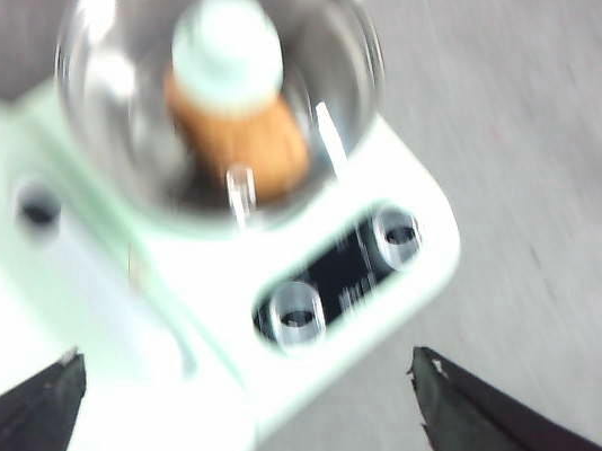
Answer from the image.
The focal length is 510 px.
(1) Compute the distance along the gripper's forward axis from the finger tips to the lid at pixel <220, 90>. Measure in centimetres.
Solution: 12.5
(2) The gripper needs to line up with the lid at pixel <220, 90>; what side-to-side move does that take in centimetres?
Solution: left: 1.4
